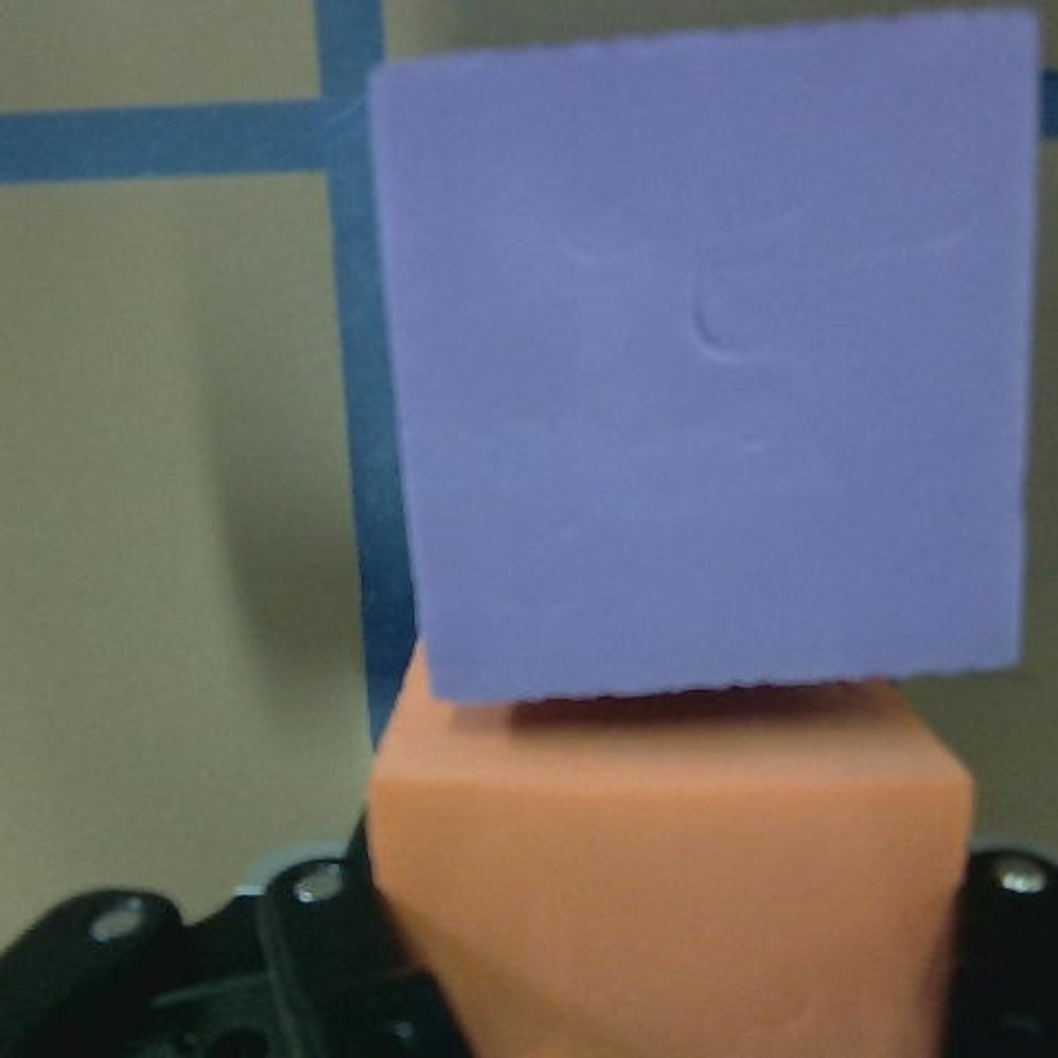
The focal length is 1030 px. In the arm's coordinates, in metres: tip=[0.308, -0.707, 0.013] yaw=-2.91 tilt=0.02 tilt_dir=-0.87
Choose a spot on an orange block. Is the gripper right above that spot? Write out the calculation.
Orange block: at (702, 871)
Where the gripper would land: (638, 776)
Offset right in the image ≈ 0.005 m
Offset up in the image ≈ 0.015 m, after correcting for the viewing angle (in raw pixels, the point is below the landing spot)
Image right, in the arm's axes = (cos(yaw), sin(yaw)) = (cos(-2.91), sin(-2.91)) = (-0.973, -0.230)
Image up, in the arm's axes = (-sin(yaw), cos(yaw)) = (0.230, -0.973)
Move = offset right · image right + offset up · image up = 0.005 · (-0.973, -0.230) + 0.015 · (0.230, -0.973) = (-0.001, -0.016) m
Goal = tip + move = (0.308, -0.707) + (-0.001, -0.016) = (0.307, -0.723) m
Length of the move = √((-0.001)² + (-0.016)²) = 0.016 m
Lined up (within 0.02 m)? 0.016 < 0.02, so yes
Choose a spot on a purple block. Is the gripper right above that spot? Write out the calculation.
Purple block: at (710, 274)
Where the gripper would land: (638, 776)
Offset right in the image ≈ 0.005 m
Offset up in the image ≈ 0.072 m
Image right, in the arm's axes = (cos(yaw), sin(yaw)) = (cos(-2.91), sin(-2.91)) = (-0.973, -0.230)
Image up, in the arm's axes = (-sin(yaw), cos(yaw)) = (0.230, -0.973)
Move = offset right · image right + offset up · image up = 0.005 · (-0.973, -0.230) + 0.072 · (0.230, -0.973) = (0.012, -0.071) m
Goal = tip + move = (0.308, -0.707) + (0.012, -0.071) = (0.320, -0.778) m
Length of the move = √(0.012² + (-0.071)²) = 0.072 m
Lined up (within 0.02 m)? 0.072 ≥ 0.02, so no
